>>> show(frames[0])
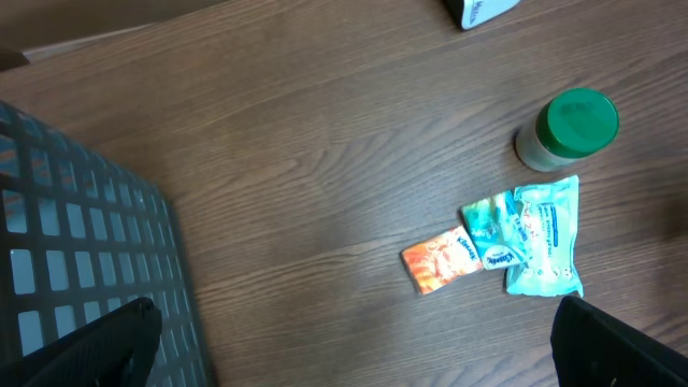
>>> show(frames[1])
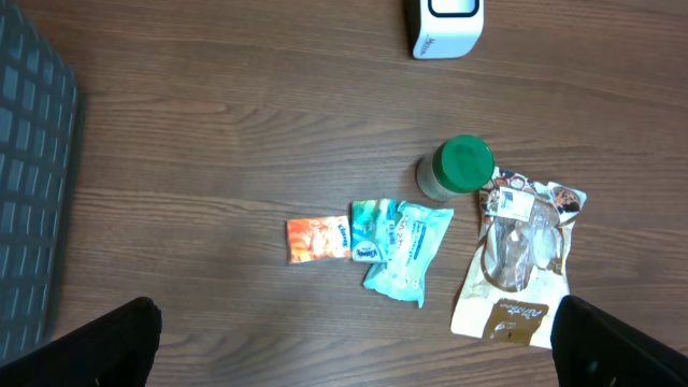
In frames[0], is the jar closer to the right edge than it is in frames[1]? yes
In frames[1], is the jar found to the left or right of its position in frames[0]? left
